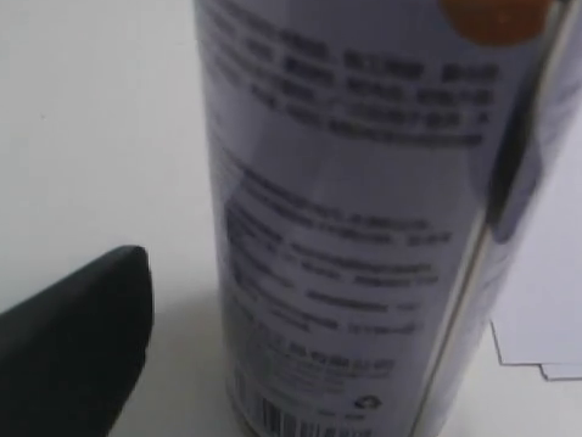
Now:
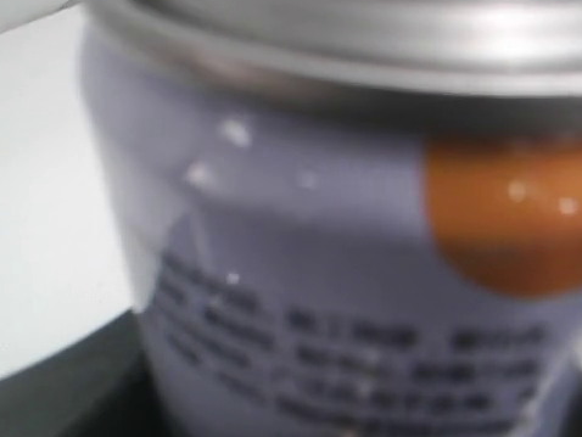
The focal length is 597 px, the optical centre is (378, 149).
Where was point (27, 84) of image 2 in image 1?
out of view
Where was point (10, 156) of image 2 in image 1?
out of view
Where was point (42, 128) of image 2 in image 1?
out of view
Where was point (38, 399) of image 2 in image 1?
on the gripper
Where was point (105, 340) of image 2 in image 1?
on the gripper
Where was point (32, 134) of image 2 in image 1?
out of view
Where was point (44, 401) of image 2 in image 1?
on the gripper
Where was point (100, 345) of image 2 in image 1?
on the gripper
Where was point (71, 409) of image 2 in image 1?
on the gripper
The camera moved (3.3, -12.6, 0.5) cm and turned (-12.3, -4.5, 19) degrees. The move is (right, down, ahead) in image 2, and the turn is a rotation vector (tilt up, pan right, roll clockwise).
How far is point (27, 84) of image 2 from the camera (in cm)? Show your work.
Match in image 1: out of view, so can't triangulate
Depth by eye ≈ 32.4 cm
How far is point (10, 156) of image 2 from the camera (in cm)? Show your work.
Match in image 1: out of view, so can't triangulate
Depth by eye ≈ 29.7 cm
